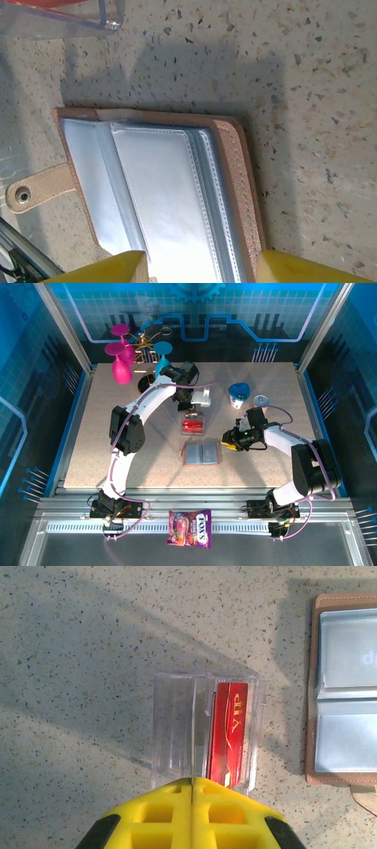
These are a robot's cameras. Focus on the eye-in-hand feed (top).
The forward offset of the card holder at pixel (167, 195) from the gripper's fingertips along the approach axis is 7 centimeters.
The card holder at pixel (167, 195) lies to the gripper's left.
